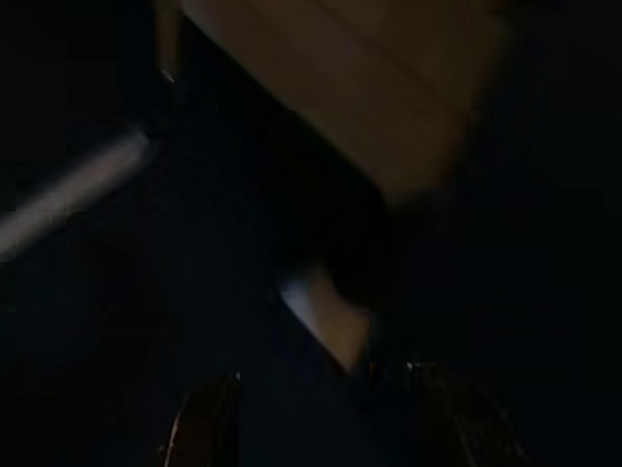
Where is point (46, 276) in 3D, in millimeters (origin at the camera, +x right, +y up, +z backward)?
(-346, -56, -806)

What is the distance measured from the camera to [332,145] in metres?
0.868

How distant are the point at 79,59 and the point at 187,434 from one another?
1.000m

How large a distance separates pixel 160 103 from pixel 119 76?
84mm

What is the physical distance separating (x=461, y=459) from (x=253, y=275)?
762mm

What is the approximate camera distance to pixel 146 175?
0.875m

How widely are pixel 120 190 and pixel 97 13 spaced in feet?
1.147

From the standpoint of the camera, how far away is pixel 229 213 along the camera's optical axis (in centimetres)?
85.8

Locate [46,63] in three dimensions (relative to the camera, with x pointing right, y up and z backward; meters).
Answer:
(-0.406, 0.260, -0.964)

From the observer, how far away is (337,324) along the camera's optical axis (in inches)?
32.31

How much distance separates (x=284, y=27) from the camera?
828mm

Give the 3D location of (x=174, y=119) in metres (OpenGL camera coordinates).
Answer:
(-0.201, 0.167, -0.930)

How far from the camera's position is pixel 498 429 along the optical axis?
0.279ft

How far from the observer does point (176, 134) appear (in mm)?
913

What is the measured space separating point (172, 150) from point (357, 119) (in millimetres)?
271

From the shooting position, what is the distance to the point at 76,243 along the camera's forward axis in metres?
0.827

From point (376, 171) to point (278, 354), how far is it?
26.2cm

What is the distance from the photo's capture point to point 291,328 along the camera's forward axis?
2.659 ft
